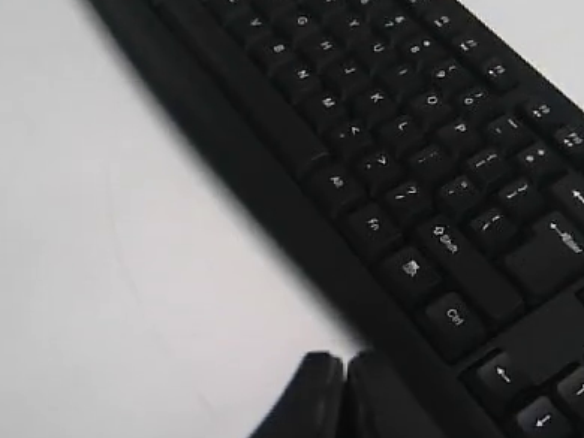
Measured from the camera, pixel (226, 329) is 27 cm away.
Of the two, pixel (282, 322) and pixel (304, 26), the one nearest the camera is pixel (282, 322).
Of pixel (143, 269) and pixel (482, 368), the lower depth value goes to pixel (482, 368).
Relative to the camera, pixel (390, 126) sits at a depth of 30 cm.
The estimated depth of pixel (156, 319) from the camera is 27 cm.
